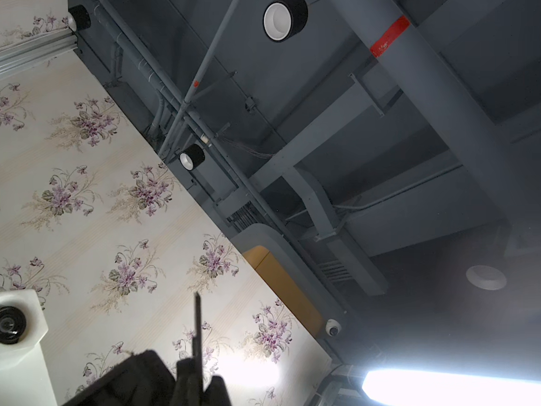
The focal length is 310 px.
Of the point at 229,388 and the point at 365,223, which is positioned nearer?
the point at 229,388

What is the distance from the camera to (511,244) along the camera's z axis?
1.736 metres

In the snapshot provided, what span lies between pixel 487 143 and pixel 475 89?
0.709 m

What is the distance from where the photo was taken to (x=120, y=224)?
67.8cm

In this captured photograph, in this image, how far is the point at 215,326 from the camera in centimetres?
72.2

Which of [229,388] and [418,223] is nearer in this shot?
[229,388]

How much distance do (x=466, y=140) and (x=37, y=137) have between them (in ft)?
5.374

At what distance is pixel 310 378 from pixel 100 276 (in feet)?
1.842

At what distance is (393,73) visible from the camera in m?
1.588

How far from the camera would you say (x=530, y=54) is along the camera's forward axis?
1885mm

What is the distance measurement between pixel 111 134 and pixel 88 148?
7.1 centimetres

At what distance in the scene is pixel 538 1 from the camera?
175.3 cm

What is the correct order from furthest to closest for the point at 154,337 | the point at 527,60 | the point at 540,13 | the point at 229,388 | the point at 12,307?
the point at 527,60, the point at 540,13, the point at 229,388, the point at 154,337, the point at 12,307

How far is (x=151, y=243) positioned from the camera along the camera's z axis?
0.706 m

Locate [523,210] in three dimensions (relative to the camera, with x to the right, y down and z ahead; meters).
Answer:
(1.051, 0.034, 1.602)

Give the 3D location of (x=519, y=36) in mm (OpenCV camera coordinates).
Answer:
(1189, -768, 1862)

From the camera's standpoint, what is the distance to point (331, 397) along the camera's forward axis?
2.558ft

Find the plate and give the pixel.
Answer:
[197,323]
